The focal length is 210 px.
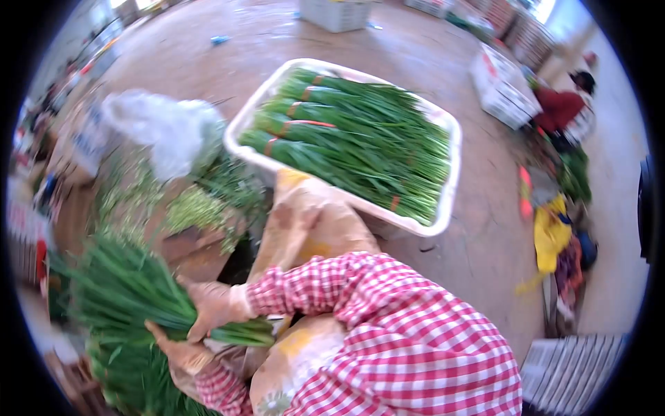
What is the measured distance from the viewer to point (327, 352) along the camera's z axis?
0.213m

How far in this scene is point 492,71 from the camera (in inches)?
36.66

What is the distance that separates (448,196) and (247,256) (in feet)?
2.446

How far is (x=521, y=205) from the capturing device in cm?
89.1

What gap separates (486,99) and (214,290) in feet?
6.187

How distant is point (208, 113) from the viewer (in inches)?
30.61

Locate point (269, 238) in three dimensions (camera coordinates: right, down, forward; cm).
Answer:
(-15.0, 7.1, 50.7)

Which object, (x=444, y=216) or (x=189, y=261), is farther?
(x=189, y=261)

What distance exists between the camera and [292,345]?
24.0 cm

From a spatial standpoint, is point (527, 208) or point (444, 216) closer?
point (444, 216)

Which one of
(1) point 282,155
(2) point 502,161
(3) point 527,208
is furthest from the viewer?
(2) point 502,161

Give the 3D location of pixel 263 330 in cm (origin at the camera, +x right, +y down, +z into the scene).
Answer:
(-11.0, 20.0, 29.8)

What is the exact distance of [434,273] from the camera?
0.788 metres

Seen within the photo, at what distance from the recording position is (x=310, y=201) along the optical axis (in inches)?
17.31

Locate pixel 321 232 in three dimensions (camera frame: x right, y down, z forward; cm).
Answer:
(-1.9, 4.6, 43.2)

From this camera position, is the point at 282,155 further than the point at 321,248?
Yes

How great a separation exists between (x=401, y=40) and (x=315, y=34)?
744 millimetres

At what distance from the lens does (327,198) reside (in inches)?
17.26

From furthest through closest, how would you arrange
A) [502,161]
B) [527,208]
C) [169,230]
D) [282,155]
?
[502,161] → [527,208] → [169,230] → [282,155]

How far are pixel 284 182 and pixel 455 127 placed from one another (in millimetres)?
602

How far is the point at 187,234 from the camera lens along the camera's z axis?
0.647m

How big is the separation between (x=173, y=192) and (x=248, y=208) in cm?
33.7

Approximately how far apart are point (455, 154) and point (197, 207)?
90.3cm
